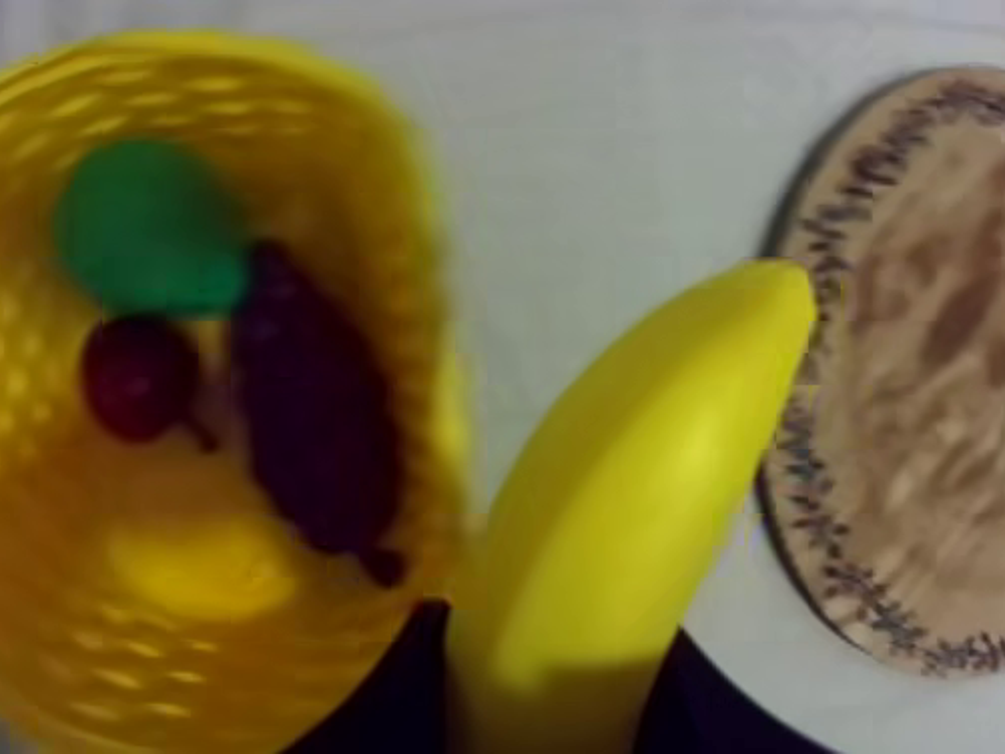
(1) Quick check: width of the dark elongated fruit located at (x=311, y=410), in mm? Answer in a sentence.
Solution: The true width of the dark elongated fruit located at (x=311, y=410) is 52 mm.
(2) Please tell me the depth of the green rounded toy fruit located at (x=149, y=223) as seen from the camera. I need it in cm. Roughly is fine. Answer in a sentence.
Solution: The green rounded toy fruit located at (x=149, y=223) appears at a camera distance of 24 cm.
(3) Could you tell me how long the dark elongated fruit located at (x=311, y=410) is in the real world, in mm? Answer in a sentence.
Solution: Taking its longest dimension, the dark elongated fruit located at (x=311, y=410) measures about 113 mm.
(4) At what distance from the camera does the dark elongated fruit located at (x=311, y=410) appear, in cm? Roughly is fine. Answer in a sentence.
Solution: From the lens, the dark elongated fruit located at (x=311, y=410) is about 26 cm away.
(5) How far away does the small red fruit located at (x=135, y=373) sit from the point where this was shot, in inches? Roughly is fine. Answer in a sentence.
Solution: The depth of the small red fruit located at (x=135, y=373) is 10 in.
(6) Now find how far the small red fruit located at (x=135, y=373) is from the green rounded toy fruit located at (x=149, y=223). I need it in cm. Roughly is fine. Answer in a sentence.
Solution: distance from the green rounded toy fruit located at (x=149, y=223) to the small red fruit located at (x=135, y=373) is roughly 6 cm
